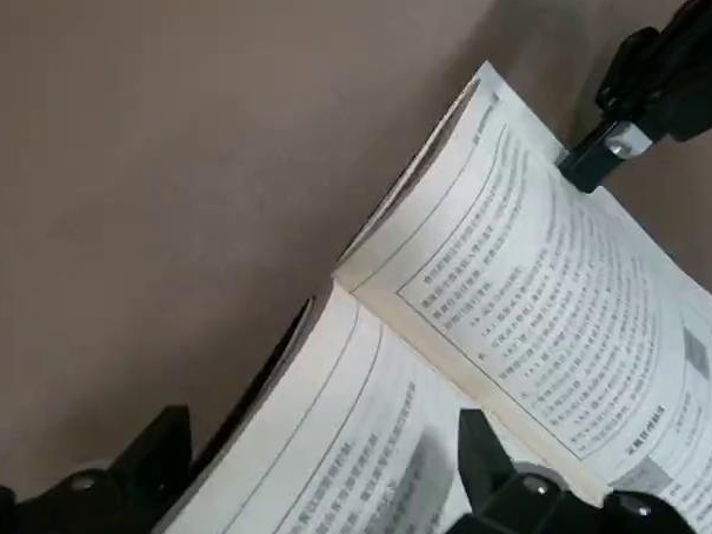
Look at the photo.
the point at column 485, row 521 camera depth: 7.8 centimeters
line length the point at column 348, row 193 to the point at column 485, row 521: 14.5 centimeters
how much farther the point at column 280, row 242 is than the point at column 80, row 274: 3.3 centimeters
